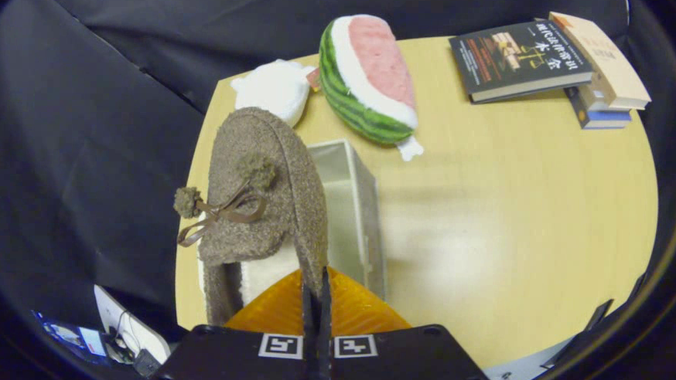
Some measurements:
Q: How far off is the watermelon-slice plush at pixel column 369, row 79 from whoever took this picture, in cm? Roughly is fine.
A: 33 centimeters
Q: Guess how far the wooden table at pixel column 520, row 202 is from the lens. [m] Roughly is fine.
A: 0.32 meters
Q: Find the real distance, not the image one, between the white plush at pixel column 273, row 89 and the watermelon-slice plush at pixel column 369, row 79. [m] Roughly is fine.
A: 0.19 meters
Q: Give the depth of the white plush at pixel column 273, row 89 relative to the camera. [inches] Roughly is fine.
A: 16 inches
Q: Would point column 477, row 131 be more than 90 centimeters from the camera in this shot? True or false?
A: False
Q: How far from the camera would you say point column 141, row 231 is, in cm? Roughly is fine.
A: 70 centimeters
